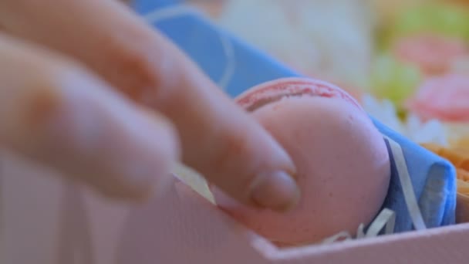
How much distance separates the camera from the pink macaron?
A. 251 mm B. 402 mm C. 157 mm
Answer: A. 251 mm
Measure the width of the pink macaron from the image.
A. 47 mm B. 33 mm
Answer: A. 47 mm
